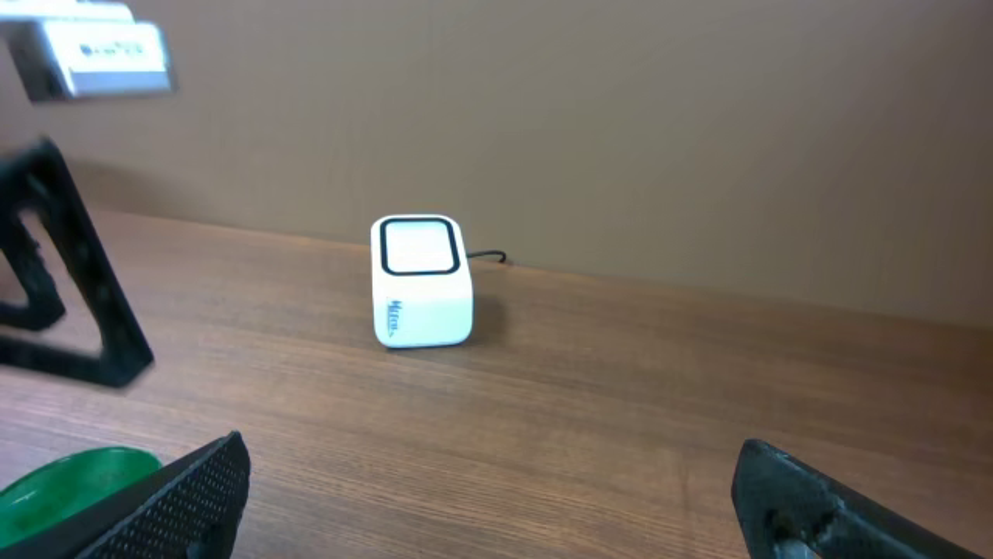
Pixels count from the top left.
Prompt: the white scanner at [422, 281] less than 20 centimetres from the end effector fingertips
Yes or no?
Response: no

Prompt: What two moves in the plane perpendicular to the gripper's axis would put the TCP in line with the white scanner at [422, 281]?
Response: left 6.3 centimetres, down 11.8 centimetres

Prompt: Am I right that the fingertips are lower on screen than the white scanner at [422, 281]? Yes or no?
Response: yes

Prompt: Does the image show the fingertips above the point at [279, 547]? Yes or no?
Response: yes

